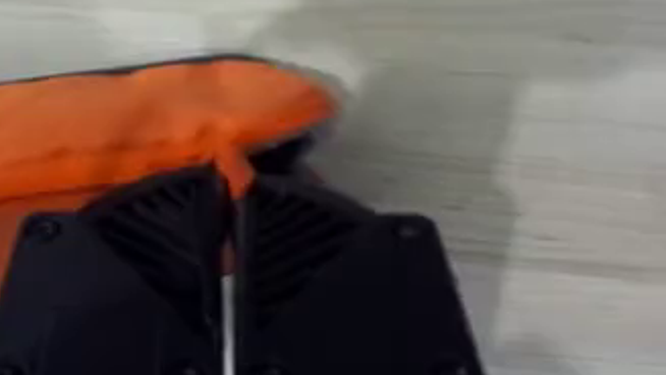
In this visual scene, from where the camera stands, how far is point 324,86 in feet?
1.001

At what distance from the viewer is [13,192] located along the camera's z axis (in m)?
0.214

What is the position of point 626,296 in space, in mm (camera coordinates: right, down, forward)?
(112, 41, 316)

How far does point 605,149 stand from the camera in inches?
12.13

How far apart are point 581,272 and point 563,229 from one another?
18 mm

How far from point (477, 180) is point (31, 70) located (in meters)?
0.192

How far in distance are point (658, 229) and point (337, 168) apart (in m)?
0.125

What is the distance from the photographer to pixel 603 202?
12.24 inches

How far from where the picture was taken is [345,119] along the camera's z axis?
307 millimetres

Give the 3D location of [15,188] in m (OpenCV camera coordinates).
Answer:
(-0.095, 0.001, 0.214)

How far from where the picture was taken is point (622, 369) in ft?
1.049

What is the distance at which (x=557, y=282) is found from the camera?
12.40 inches

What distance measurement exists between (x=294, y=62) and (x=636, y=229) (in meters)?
0.148

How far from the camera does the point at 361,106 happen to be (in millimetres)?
306

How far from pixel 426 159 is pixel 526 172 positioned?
3.8 cm

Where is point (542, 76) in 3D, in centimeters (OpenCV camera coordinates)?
(8.1, -4.4, 30.5)

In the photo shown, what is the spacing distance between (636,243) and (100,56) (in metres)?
0.227

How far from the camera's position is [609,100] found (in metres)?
0.306
